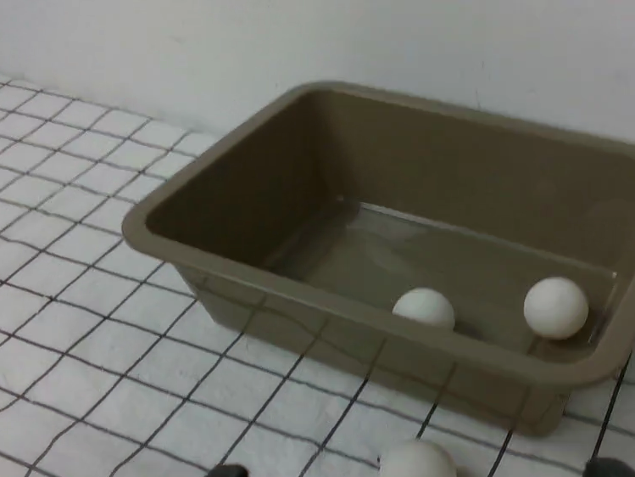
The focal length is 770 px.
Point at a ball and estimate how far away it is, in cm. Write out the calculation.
Location: (556, 302)
Endpoints: (533, 286), (578, 330)
Apparent span = √((578 - 533)² + (330 - 286)²) = 63 px
Actual span ≈ 3.9 cm
Depth = focal length × actual span / apparent span = 770 × 3.9 / 63 = 47.7 cm
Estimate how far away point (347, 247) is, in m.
0.581
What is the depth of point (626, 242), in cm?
52.6
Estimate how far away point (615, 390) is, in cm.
46.5
